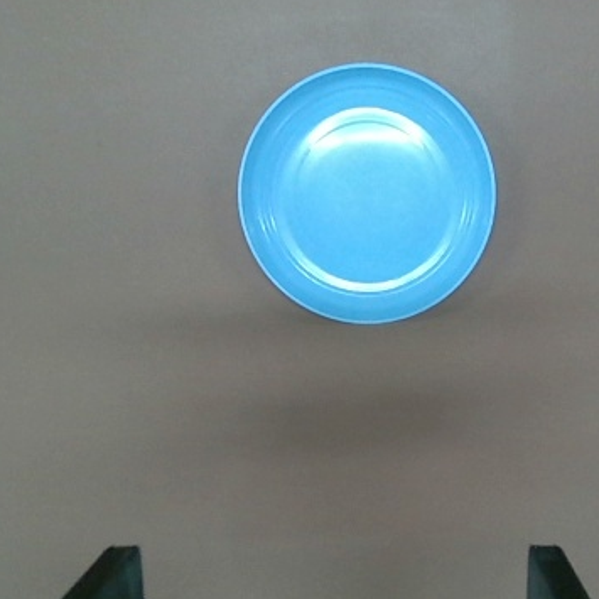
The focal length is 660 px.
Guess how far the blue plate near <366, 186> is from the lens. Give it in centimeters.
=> 51.8 centimeters
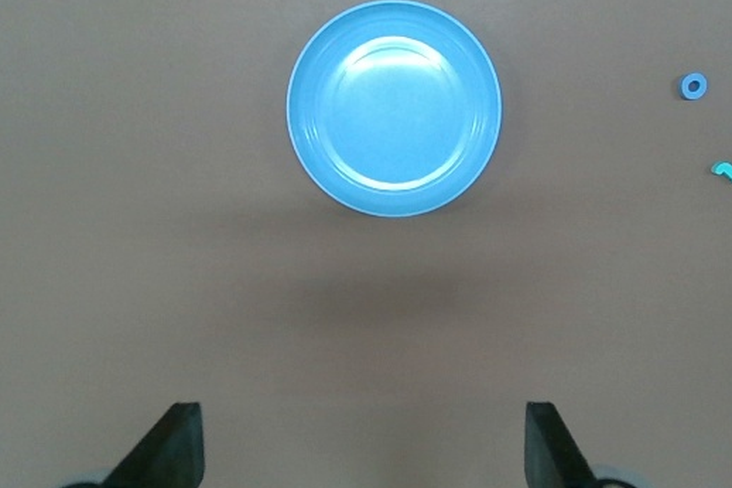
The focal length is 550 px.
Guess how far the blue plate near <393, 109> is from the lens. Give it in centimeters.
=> 52.1 centimeters
